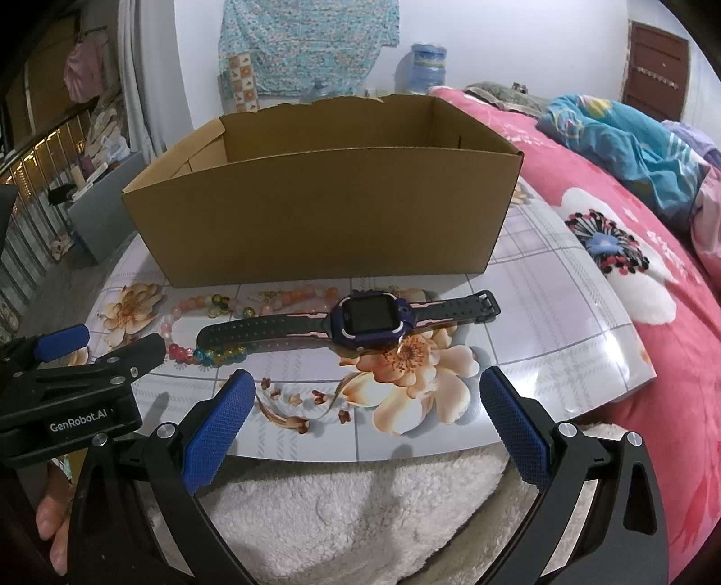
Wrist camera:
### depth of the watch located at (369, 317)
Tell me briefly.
The camera sees the watch located at (369, 317) at a depth of 7.1 inches.

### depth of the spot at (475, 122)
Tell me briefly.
The camera sees the spot at (475, 122) at a depth of 7.5 inches.

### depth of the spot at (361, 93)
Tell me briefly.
The camera sees the spot at (361, 93) at a depth of 64.7 inches.

